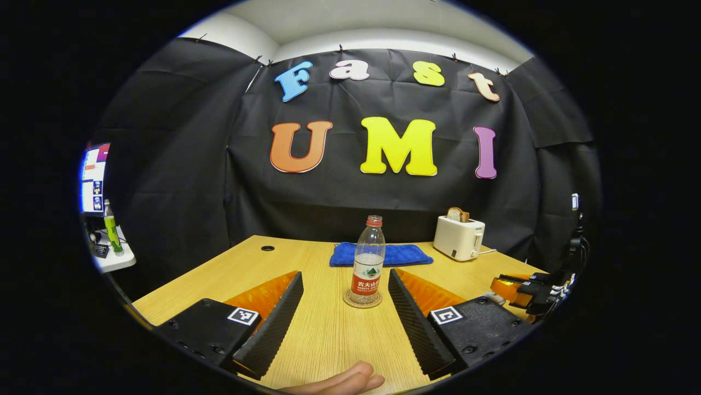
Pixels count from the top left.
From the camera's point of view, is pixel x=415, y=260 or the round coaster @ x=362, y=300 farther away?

Pixel x=415, y=260 lies farther out.

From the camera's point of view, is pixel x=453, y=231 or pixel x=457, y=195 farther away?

Pixel x=457, y=195 lies farther out.

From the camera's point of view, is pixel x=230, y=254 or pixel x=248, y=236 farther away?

Pixel x=248, y=236 lies farther out.

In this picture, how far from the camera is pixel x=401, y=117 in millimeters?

It's about 640 millimeters away.

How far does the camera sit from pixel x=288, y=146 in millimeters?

Its depth is about 685 millimeters.

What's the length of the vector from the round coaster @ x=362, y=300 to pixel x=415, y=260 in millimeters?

About 266 millimeters, straight-line.

